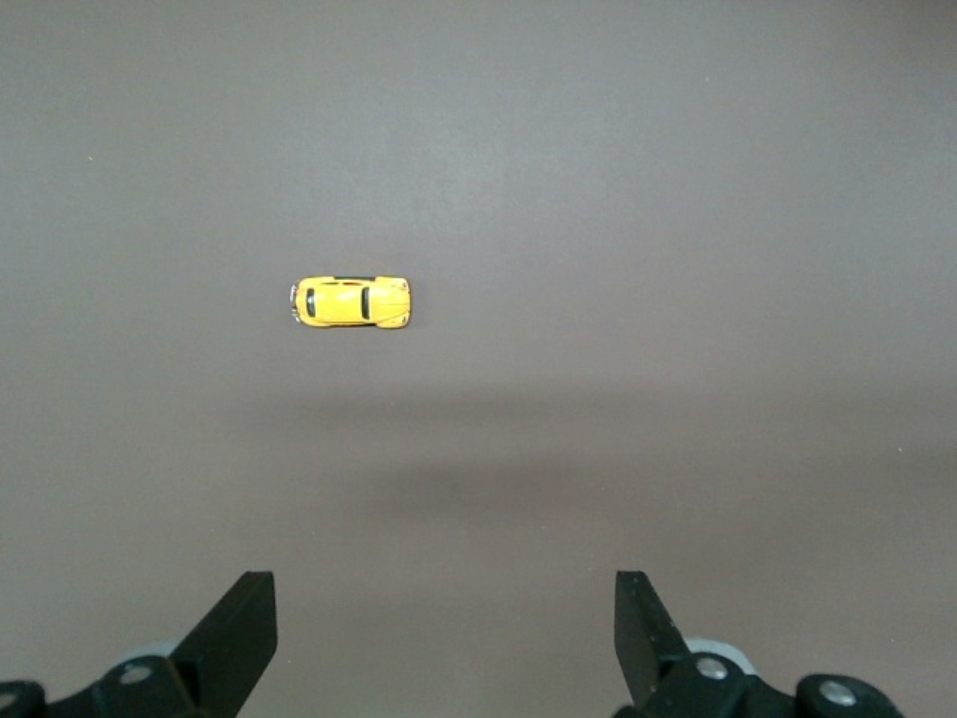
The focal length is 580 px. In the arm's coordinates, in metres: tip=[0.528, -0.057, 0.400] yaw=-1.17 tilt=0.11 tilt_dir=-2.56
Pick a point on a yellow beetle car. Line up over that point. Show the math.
Yellow beetle car: pixel (323, 302)
Going straight down, the gripper lands at: (464, 347)
Gap right in the picture ~ -0.125 m
Gap up in the picture ~ 0.049 m
Picture right, in the arm's axes = (cos(yaw), sin(yaw)) = (cos(-1.17), sin(-1.17)) = (0.390, -0.921)
Picture up, in the arm's axes = (-sin(yaw), cos(yaw)) = (0.921, 0.390)
Move = gap right * picture right + gap up * picture up = -0.125 * (0.390, -0.921) + 0.049 * (0.921, 0.390) = (-0.004, 0.134) m
Target = tip + move = (0.528, -0.057) + (-0.004, 0.134) = (0.524, 0.077) m
Distance to move = sqrt((-0.004)**2 + 0.134**2) = 0.134 m
Lined up before moving (within 0.02 m)? 0.134 >= 0.02, so no
